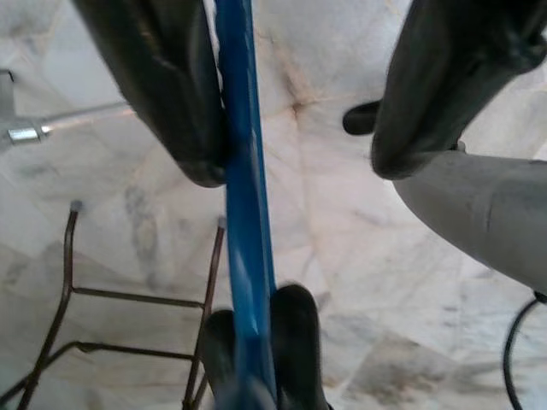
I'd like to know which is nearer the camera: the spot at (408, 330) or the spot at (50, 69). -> The spot at (50, 69)
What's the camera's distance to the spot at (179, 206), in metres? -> Approximately 0.890 m
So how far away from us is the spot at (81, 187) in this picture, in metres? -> Approximately 0.883 m
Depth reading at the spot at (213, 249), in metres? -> Approximately 0.940 m
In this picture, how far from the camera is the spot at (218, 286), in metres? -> Approximately 1.005 m
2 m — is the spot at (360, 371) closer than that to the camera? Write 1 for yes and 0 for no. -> 1
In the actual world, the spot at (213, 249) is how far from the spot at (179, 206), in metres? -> Approximately 0.151 m
